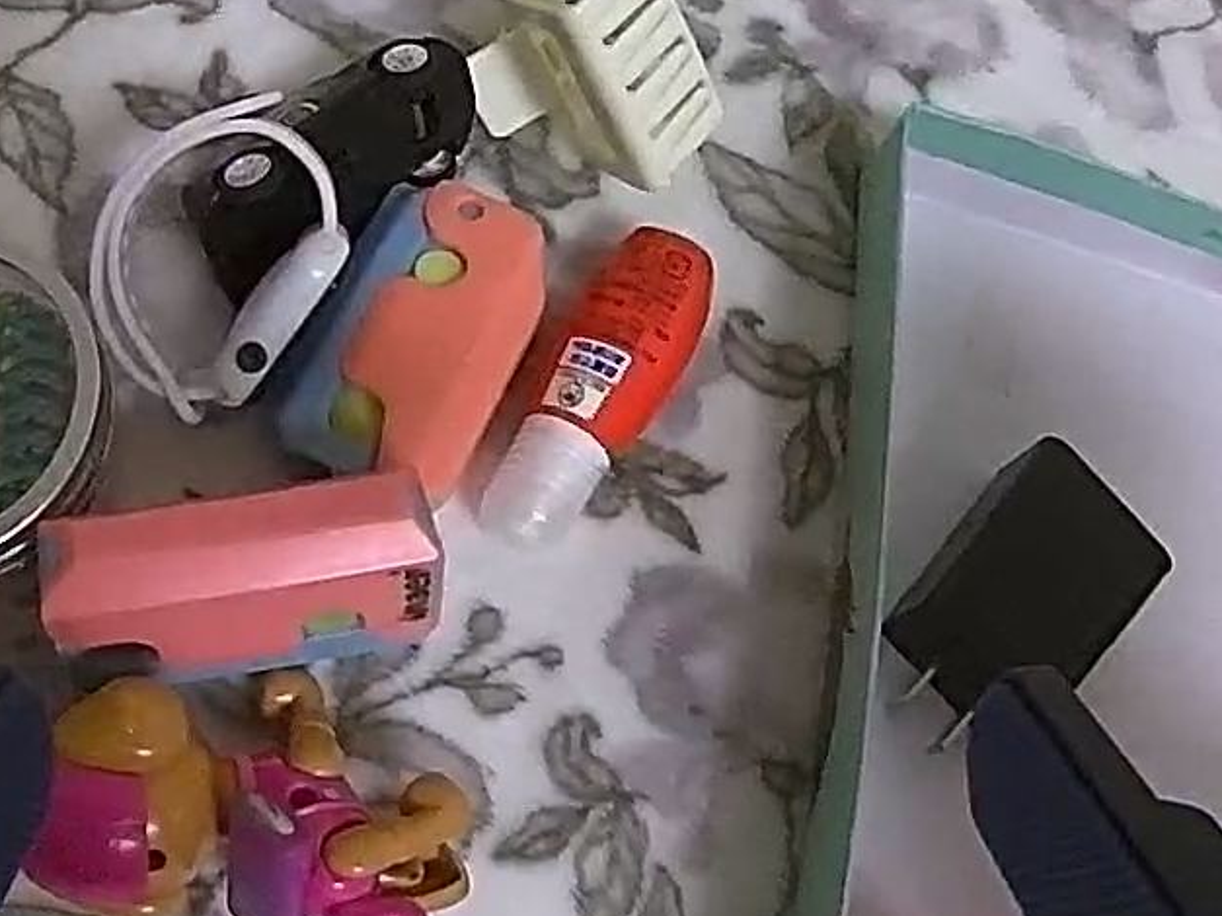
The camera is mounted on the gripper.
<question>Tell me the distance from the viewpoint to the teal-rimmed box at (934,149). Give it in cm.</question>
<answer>The depth is 28.3 cm.</answer>
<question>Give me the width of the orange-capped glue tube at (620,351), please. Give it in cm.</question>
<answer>roughly 2.6 cm</answer>
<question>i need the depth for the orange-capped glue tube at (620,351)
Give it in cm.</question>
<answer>Somewhere near 24.4 cm.</answer>
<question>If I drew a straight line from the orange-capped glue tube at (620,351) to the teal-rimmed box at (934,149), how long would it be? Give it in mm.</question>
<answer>That's roughly 106 mm.</answer>
